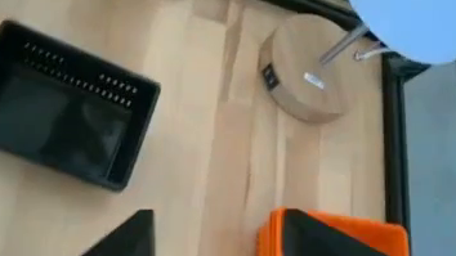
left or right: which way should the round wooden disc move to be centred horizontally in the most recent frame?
Left
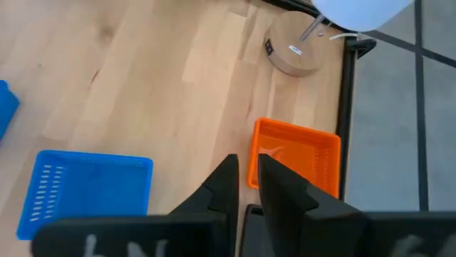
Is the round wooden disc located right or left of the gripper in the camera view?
Right
